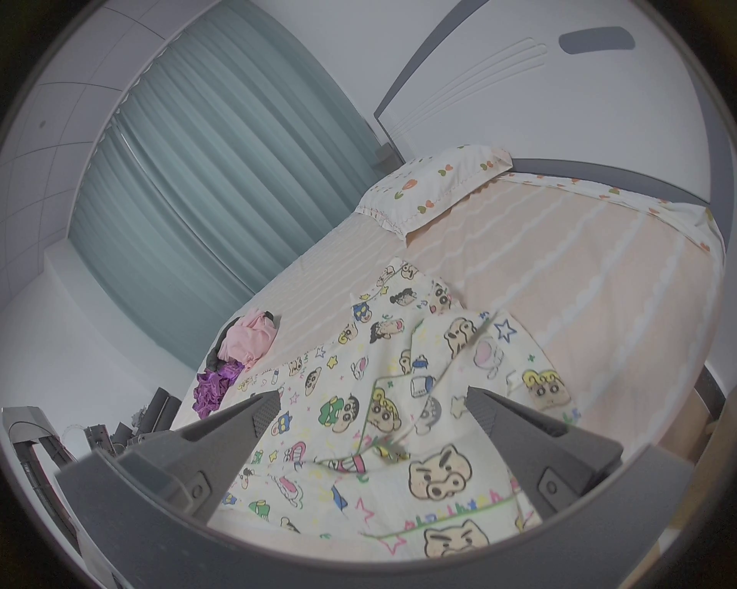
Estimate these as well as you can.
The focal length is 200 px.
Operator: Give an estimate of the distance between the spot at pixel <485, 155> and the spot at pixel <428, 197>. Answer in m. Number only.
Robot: 0.226
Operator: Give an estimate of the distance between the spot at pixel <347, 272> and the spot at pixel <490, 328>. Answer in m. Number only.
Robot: 0.442
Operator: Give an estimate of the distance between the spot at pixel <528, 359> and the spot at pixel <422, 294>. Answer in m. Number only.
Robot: 0.178
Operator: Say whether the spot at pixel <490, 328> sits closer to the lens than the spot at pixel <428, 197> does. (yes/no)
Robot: Yes
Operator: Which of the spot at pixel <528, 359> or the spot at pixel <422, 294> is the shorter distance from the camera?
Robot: spot at pixel <528, 359>
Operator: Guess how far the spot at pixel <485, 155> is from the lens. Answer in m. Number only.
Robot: 0.434
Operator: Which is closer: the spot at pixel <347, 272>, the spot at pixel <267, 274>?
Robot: spot at pixel <347, 272>
